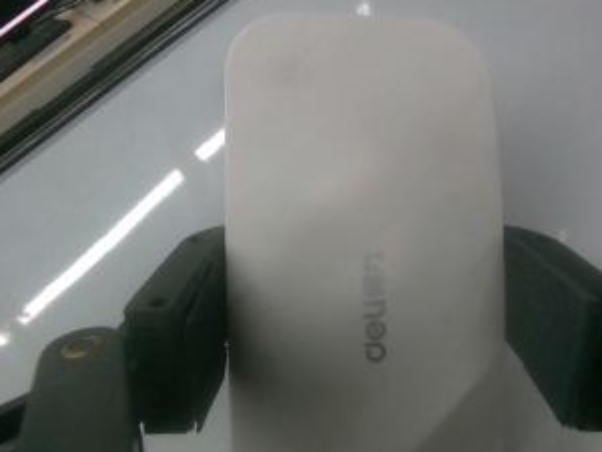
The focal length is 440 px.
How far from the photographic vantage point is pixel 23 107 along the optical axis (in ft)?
3.625

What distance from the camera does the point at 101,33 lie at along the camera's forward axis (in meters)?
1.154

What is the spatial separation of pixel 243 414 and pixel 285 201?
0.046m

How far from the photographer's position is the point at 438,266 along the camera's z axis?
94 mm

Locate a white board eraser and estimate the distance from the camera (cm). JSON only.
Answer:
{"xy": [360, 219], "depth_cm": 9.5}

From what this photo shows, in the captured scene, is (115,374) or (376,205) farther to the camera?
(376,205)

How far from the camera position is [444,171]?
0.098 meters

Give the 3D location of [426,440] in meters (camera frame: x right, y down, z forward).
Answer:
(0.027, 0.045, 0.090)

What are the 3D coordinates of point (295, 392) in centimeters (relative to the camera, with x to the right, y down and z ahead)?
(-0.1, 3.5, 9.1)

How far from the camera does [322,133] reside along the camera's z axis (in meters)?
0.099

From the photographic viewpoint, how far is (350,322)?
0.304 feet

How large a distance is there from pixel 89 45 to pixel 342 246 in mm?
1267

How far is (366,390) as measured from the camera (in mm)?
91

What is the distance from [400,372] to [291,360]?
0.023 meters

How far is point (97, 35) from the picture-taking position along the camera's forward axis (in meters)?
1.157

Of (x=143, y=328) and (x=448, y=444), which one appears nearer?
(x=143, y=328)

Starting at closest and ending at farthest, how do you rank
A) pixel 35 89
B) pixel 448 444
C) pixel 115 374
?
pixel 115 374
pixel 448 444
pixel 35 89
